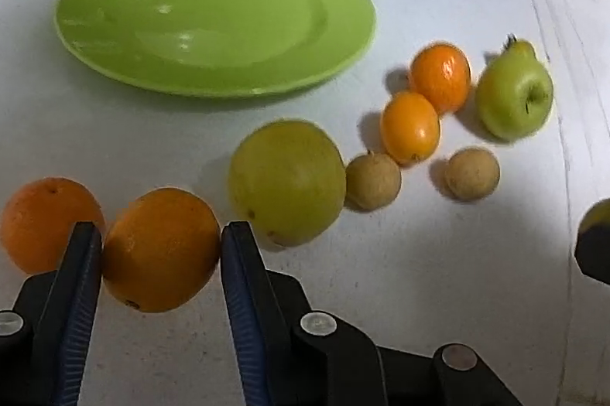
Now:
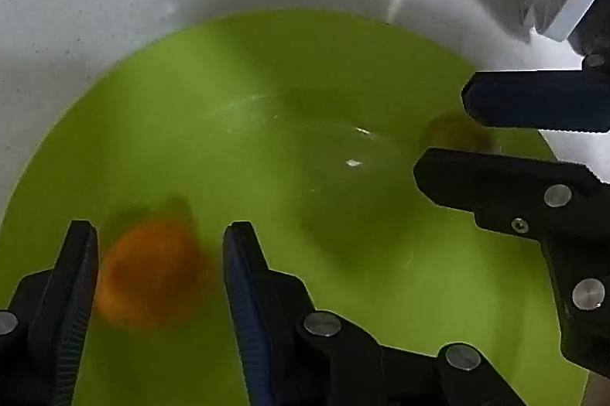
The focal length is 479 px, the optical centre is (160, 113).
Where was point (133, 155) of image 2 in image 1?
out of view
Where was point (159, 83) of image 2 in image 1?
out of view
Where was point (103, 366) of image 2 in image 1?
[105, 23]
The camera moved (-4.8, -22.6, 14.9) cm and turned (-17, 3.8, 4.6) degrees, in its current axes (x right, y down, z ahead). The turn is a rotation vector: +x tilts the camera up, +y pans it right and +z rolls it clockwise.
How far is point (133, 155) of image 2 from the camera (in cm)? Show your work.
Same point in image 1: out of view, so can't triangulate
Depth ≈ 16.9 cm
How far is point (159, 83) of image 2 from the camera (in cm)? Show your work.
Same point in image 1: out of view, so can't triangulate
Depth ≈ 17.8 cm
